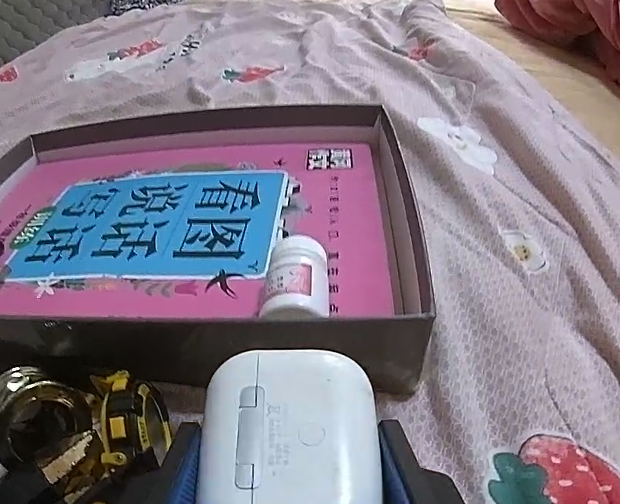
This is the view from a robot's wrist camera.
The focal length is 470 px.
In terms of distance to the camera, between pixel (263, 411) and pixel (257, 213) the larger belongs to pixel (257, 213).
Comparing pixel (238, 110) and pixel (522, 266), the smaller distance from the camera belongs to pixel (522, 266).
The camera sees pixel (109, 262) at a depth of 23.8 cm.
